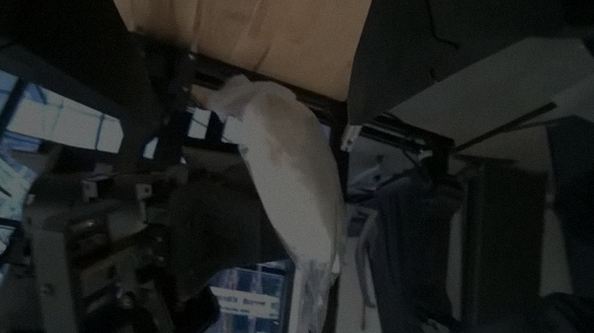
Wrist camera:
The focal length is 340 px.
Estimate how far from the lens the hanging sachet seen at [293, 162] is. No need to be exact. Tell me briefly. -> Roughly 12 cm from the viewpoint.
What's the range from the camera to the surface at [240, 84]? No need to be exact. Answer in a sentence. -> The camera is 14 cm from the surface at [240, 84].
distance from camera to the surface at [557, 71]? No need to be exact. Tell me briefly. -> Maybe 173 cm.
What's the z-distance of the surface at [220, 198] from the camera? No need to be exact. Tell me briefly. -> 17 cm.
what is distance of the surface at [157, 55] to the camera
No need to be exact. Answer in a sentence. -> It's roughly 59 cm from the lens.
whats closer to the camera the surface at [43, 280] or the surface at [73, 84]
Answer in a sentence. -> Pretty sure it's the surface at [73, 84].
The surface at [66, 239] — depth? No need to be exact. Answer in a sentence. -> I'd estimate 12 cm.
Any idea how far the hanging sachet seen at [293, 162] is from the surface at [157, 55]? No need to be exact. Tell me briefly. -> Somewhere around 56 cm.
